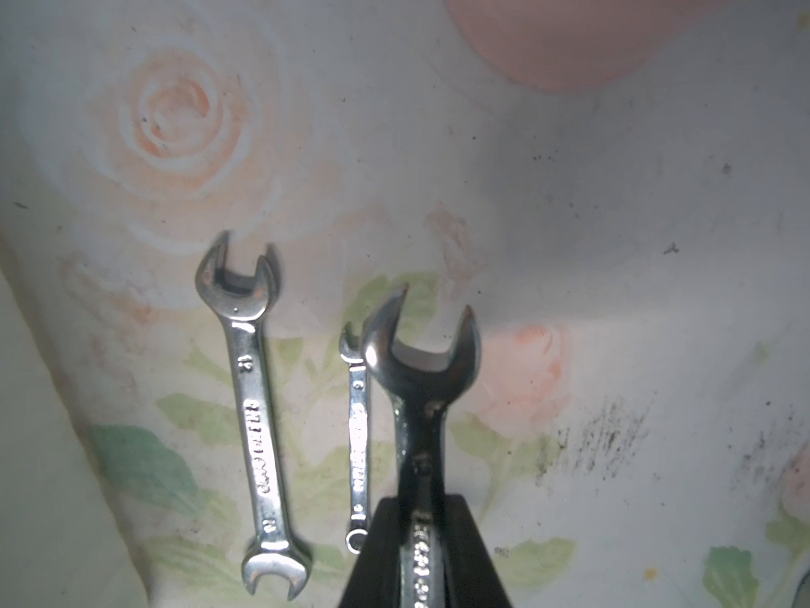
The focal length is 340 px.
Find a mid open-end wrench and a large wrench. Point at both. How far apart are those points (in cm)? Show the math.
Mid open-end wrench: at (238, 298), depth ≈ 12.4 cm
Large wrench: at (423, 378), depth ≈ 8.9 cm
Difference across the image ≈ 7.0 cm
Depth difference = 12.4 - 8.9 = 3.5 cm
Total distance = √(difference across the image² + depth difference²) = √(7.0² + 3.5²) = 7.8 cm
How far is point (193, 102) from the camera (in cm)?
11.2
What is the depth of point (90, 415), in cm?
13.6
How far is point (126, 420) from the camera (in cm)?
13.8
